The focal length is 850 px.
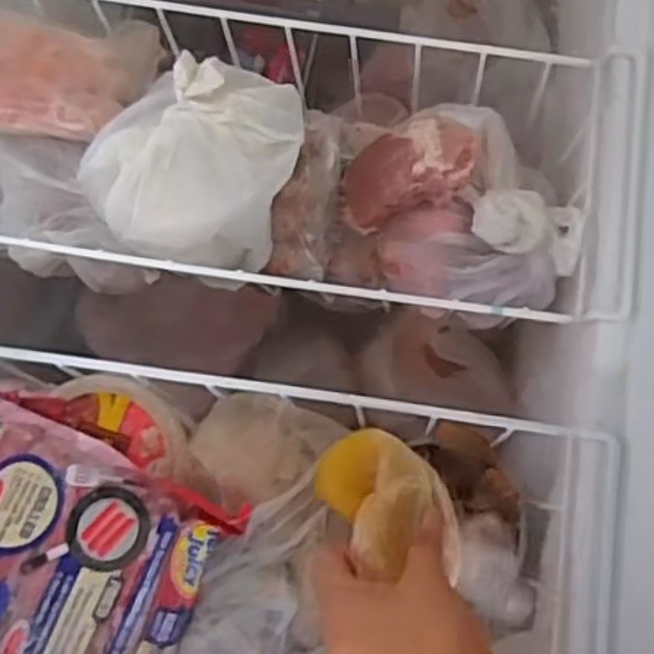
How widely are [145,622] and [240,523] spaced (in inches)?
3.08

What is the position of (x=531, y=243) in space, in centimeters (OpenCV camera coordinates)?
(14.9, -6.1, 60.0)

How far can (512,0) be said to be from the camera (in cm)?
81.3

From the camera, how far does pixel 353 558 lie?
49.6 cm

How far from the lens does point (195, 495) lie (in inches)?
22.85

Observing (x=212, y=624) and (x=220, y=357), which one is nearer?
(x=212, y=624)

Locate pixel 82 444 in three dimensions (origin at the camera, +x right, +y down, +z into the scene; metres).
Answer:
(-0.154, 0.071, 0.578)

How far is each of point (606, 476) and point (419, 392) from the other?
0.38 metres

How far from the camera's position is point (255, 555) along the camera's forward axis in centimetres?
58.6

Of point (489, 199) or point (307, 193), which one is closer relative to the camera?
point (489, 199)

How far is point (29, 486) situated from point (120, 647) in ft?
0.37

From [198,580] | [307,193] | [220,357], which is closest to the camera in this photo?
[198,580]

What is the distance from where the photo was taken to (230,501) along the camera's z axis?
58.9cm

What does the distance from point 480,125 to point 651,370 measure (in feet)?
0.75

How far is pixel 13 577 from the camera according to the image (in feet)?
1.83

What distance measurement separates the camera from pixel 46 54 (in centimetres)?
63.2

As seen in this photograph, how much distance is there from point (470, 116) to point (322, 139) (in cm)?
12.9

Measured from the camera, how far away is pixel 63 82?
0.62 metres

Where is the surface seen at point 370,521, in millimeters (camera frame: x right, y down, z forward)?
(27, 107, 497)

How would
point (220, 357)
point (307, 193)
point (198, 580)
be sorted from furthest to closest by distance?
point (220, 357) > point (307, 193) > point (198, 580)

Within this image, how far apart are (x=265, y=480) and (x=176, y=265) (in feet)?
0.51

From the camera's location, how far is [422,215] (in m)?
0.64
